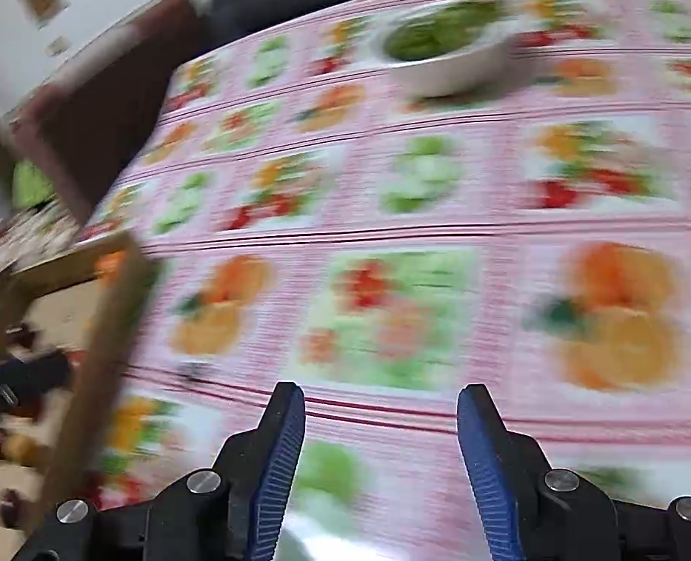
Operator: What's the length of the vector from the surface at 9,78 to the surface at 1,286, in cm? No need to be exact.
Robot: 176 centimeters
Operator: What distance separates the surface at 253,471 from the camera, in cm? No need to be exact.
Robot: 8 centimeters
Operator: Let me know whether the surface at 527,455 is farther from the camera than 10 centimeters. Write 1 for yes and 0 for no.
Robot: 0
